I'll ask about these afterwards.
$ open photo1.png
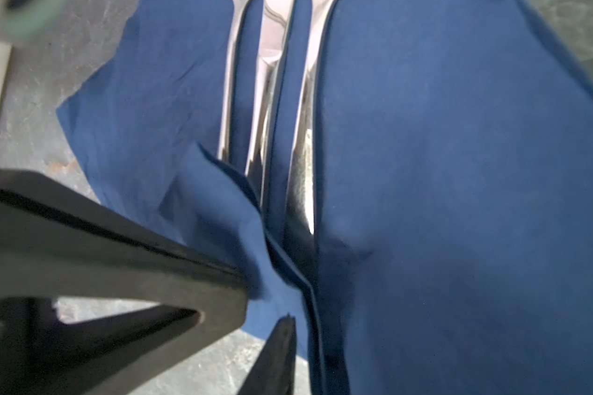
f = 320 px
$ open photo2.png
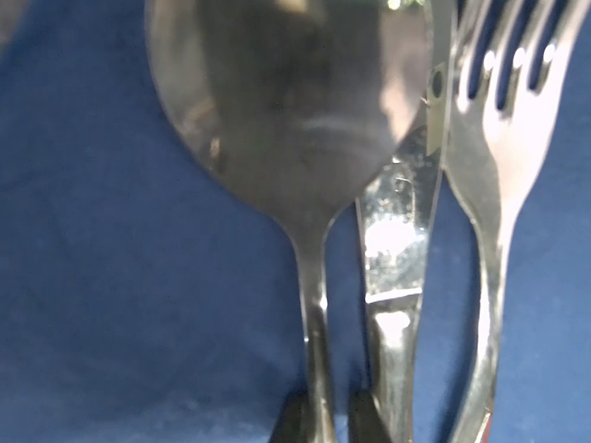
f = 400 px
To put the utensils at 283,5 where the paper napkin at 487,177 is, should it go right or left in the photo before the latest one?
right
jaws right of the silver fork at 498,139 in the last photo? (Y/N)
N.
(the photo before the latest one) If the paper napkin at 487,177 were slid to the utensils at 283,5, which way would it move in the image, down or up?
up
